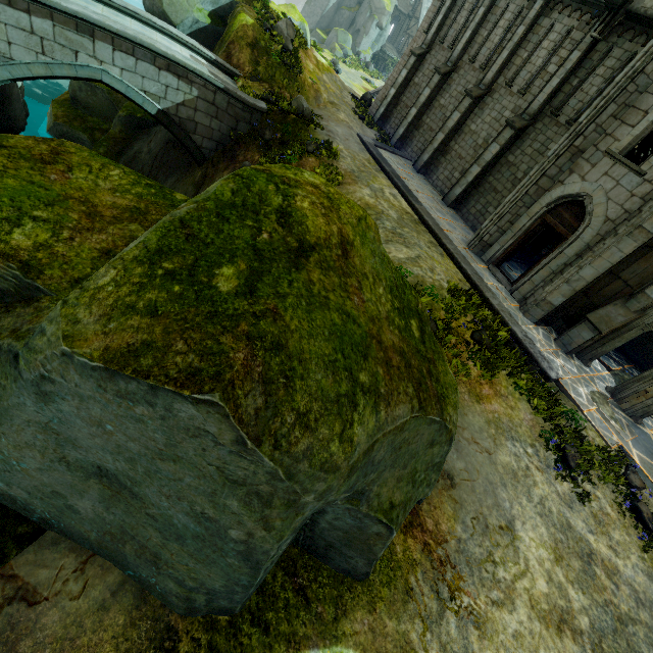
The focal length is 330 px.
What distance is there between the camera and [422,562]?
5051 mm

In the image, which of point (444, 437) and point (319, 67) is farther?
point (319, 67)

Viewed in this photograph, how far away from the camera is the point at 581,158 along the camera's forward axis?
37.2 ft

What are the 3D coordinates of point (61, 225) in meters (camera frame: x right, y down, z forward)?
(-3.05, -1.16, 3.76)

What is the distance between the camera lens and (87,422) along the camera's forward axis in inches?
105

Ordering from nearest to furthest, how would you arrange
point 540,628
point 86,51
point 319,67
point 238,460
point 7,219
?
point 238,460
point 7,219
point 540,628
point 86,51
point 319,67

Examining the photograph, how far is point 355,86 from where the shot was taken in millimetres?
33625

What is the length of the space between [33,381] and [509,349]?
10.6 metres

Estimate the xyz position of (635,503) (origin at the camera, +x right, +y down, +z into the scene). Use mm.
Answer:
(7430, 4261, 7859)

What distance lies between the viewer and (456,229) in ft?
51.1

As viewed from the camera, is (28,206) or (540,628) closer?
(28,206)

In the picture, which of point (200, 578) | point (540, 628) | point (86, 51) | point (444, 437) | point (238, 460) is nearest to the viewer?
point (238, 460)

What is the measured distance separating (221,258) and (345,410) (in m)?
1.75

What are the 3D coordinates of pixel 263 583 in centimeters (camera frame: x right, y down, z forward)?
(-77, 314, 400)

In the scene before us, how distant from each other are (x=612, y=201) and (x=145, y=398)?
1418cm

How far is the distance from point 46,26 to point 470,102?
17.6 metres

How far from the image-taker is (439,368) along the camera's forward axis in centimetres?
484

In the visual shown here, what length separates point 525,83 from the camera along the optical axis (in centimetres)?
1508

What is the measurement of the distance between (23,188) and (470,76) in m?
21.3

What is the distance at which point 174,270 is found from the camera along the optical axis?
2725 mm

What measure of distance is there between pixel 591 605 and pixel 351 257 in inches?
305

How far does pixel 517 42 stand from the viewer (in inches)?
598
